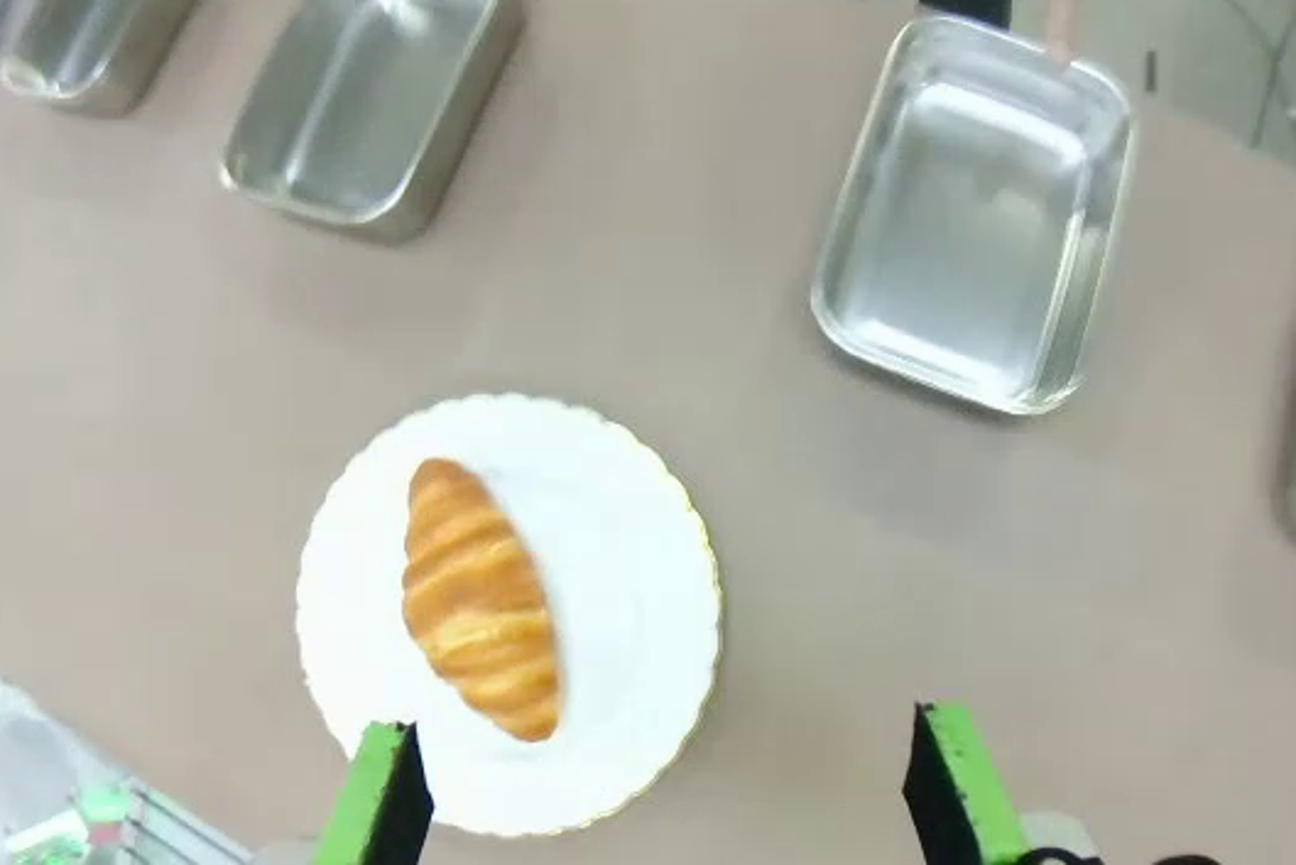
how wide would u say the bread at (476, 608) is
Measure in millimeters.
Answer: 67 millimeters.
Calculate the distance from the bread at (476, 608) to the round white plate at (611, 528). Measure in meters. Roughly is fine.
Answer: 0.08 meters.
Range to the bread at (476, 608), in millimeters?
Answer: 398 millimeters.
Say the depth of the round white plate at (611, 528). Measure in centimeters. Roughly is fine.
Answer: 43 centimeters.
